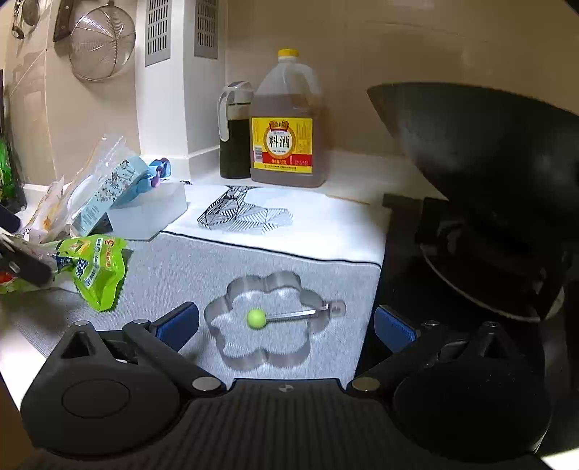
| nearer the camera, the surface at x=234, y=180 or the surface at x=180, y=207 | the surface at x=180, y=207 |
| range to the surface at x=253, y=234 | 11.3 inches |
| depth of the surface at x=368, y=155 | 20.2 inches |
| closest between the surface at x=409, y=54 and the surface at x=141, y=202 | the surface at x=141, y=202 |
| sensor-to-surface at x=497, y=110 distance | 3.8 inches |
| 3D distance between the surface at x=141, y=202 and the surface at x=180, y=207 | 2.6 inches |
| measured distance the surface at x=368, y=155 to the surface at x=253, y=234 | 13.7 inches |
